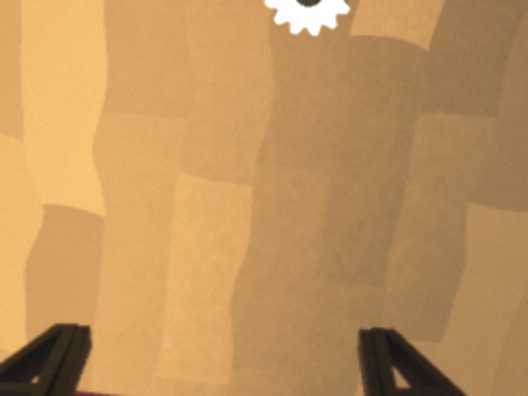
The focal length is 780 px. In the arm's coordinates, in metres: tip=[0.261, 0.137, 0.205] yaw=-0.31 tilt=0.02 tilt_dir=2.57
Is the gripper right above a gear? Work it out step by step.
Gear: at (309, 2)
Where the gripper would land: (261, 86)
Offset right in the picture ≈ 0.014 m
Offset up in the picture ≈ 0.030 m
Picture right, in the arm's axes = (cos(yaw), sin(yaw)) = (cos(-0.31), sin(-0.31)) = (0.952, -0.305)
Picture up, in the arm's axes = (-sin(yaw), cos(yaw)) = (0.305, 0.952)
Move = offset right × picture right + offset up × picture up = 0.014 × (0.952, -0.305) + 0.030 × (0.305, 0.952) = (0.022, 0.024) m
Target = tip + move = (0.261, 0.137) + (0.022, 0.024) = (0.283, 0.161) m
Distance to move = √(0.022² + 0.024²) = 0.033 m
Lined up (within 0.02 m)? 0.033 ≥ 0.02, so no
